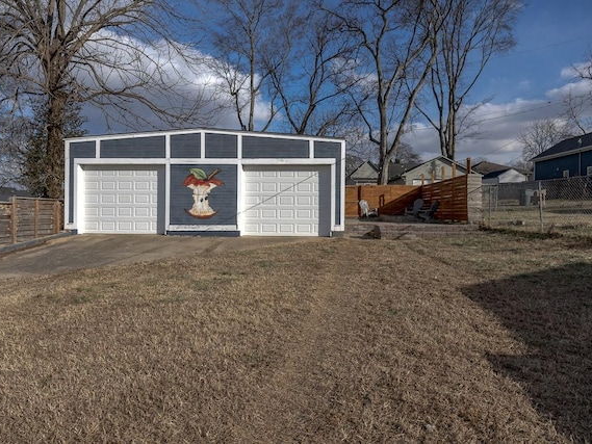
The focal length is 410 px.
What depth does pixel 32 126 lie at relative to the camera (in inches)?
505

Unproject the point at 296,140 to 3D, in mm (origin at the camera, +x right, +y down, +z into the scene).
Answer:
(-7, -2369, 12075)

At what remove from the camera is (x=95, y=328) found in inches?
149

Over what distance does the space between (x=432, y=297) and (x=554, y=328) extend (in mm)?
1326

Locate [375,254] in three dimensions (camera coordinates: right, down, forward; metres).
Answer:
(1.62, 0.66, 8.54)

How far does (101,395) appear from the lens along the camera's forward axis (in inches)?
98.6

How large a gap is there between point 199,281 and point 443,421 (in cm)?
426

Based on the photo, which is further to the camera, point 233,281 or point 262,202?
point 262,202

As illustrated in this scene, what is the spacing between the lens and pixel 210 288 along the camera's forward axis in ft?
17.7

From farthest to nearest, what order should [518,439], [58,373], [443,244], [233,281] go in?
[443,244] → [233,281] → [58,373] → [518,439]

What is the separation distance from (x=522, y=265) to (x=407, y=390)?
5.02 metres

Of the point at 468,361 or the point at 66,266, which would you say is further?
the point at 66,266

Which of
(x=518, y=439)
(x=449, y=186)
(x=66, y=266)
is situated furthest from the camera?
(x=449, y=186)

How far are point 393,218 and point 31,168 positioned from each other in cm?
1370

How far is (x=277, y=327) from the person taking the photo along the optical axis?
12.5ft

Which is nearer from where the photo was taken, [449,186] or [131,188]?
[131,188]

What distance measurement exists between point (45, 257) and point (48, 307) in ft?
16.4

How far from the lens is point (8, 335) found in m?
3.60

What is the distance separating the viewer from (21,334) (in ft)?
11.9

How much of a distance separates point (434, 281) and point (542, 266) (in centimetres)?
206

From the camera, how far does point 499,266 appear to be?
6657 millimetres

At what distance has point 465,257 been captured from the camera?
7740 mm

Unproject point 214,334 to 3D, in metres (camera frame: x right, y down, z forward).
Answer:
(-0.71, 0.98, 3.58)
